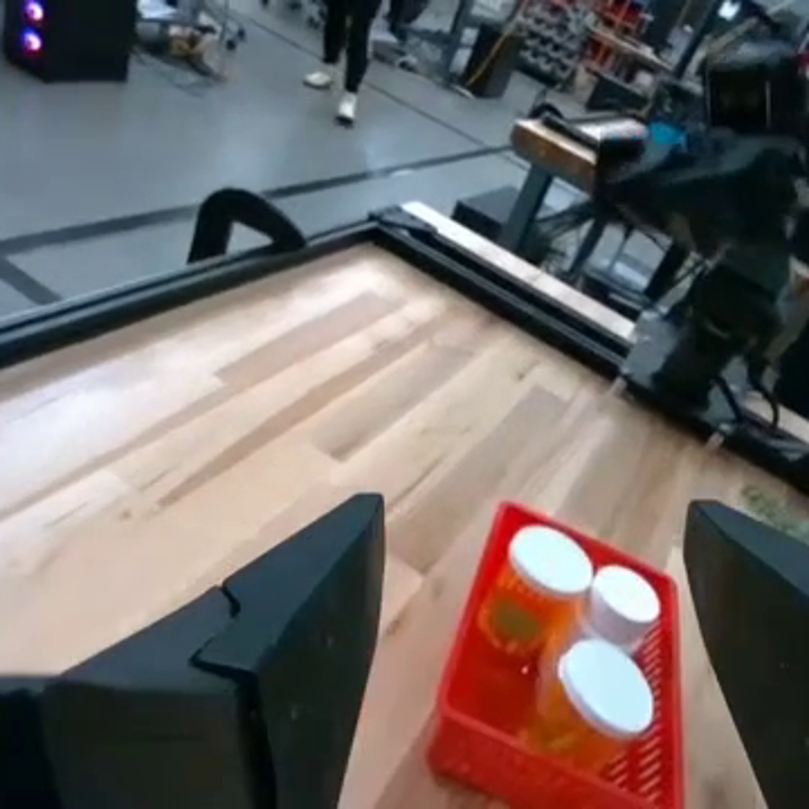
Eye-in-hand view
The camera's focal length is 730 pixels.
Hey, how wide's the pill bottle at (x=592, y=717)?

5.5 cm

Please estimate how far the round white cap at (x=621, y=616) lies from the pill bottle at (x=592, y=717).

6.8 cm

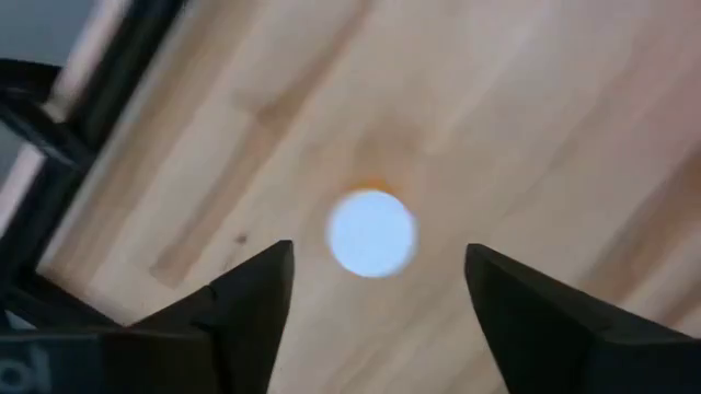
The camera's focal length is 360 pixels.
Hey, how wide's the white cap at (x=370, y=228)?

4.7 cm

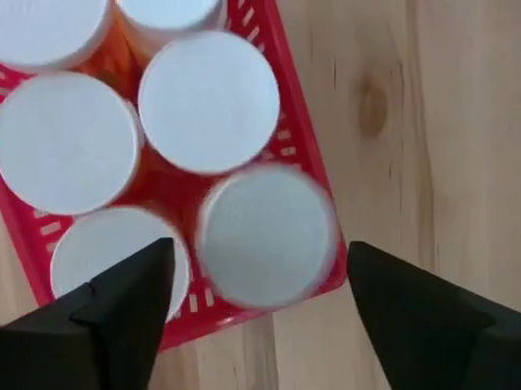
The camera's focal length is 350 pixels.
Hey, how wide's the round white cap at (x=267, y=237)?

4.5 cm

